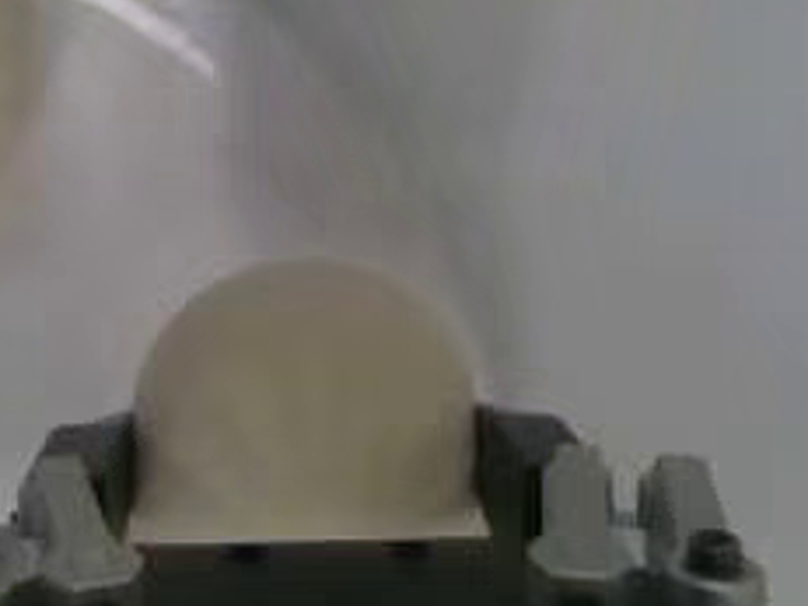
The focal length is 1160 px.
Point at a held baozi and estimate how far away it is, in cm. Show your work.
Pixel: (306, 397)
Edge pixels: (134, 401), (473, 401)
Span in the image = 473 - 134 = 339 px
Physical span ≈ 6.7 cm
Distance from the camera = focal length · physical span / span in the image = 1160 · 6.7 / 339 = 22.9 cm
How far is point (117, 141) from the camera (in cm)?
28.5
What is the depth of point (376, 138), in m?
0.289
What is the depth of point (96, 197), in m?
0.286
